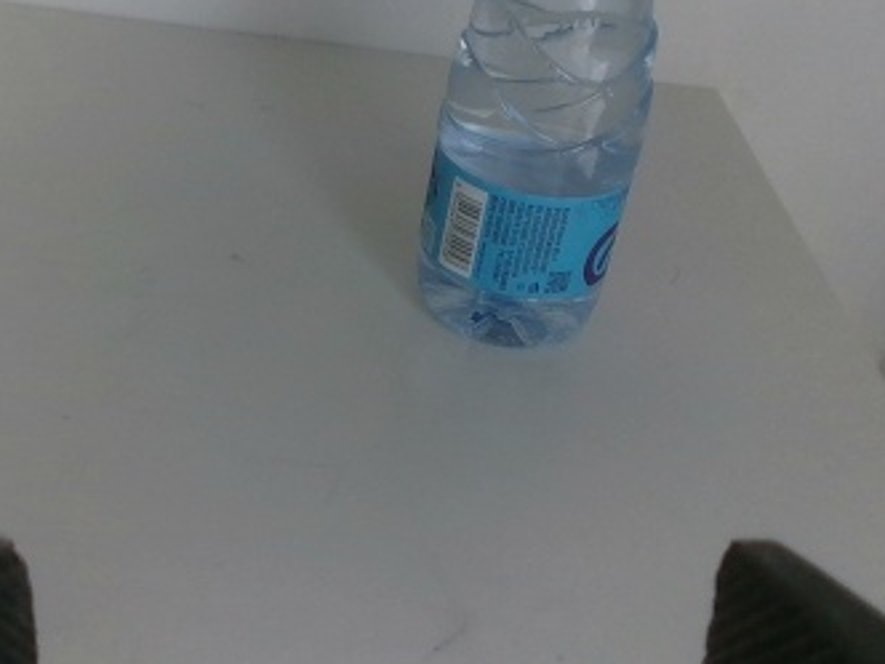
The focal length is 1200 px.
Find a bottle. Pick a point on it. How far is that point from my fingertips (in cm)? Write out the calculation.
Where the fingertips would meet: pixel (380, 618), depth ≈ 11.9 cm
Bottle: pixel (547, 89), depth ≈ 36.5 cm
Ahead = object depth - fingertip depth = 36.5 - 11.9 = 24.6 cm
Right of the fingertips ≈ 6.4 cm
Down from the fingertips ≈ -9.4 cm
Total distance = √(ahead² + right² + down²) = √(24.6² + 6.4² + (-9.4)²) = 27.1 cm
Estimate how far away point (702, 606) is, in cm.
32.8
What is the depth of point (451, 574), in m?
0.329
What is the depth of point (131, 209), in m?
0.473
